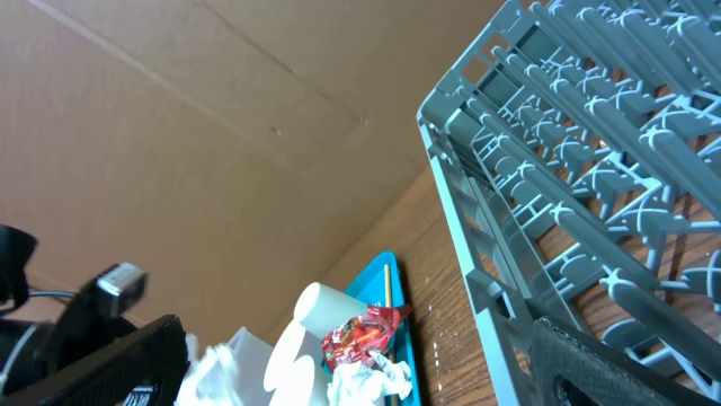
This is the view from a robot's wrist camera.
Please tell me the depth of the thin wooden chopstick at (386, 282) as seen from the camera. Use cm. 47 cm
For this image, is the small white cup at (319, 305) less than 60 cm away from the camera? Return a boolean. True
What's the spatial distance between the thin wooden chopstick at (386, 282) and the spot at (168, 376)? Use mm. 399 mm
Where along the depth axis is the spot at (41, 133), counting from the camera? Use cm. 59 cm
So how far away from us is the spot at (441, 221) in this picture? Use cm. 48 cm
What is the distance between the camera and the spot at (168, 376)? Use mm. 87 mm
